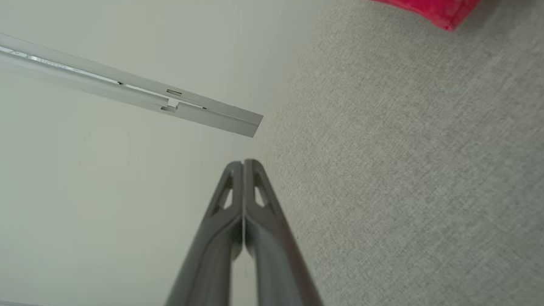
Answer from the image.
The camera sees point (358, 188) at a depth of 217 mm.
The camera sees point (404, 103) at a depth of 201 mm.
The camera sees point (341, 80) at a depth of 271 mm.
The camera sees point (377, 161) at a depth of 209 mm.
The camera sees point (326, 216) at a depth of 241 mm.
